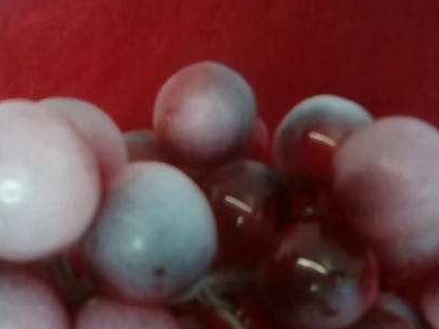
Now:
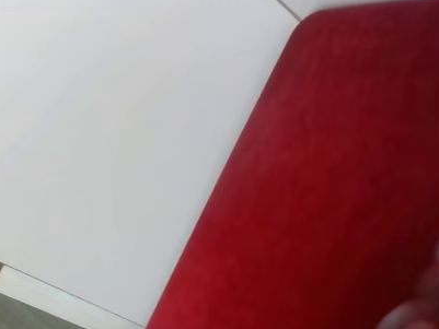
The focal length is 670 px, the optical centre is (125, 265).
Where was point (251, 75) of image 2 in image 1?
out of view
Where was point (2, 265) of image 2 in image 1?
out of view
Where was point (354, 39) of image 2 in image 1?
out of view
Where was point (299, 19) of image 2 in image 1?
out of view
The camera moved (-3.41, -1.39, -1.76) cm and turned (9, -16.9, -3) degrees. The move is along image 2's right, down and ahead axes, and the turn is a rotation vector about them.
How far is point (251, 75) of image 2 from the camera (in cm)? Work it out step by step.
Same point in image 1: out of view, so can't triangulate
Depth by eye ≈ 69.4 cm
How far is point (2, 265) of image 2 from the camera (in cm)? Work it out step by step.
Same point in image 1: out of view, so can't triangulate
Depth by eye ≈ 67.1 cm
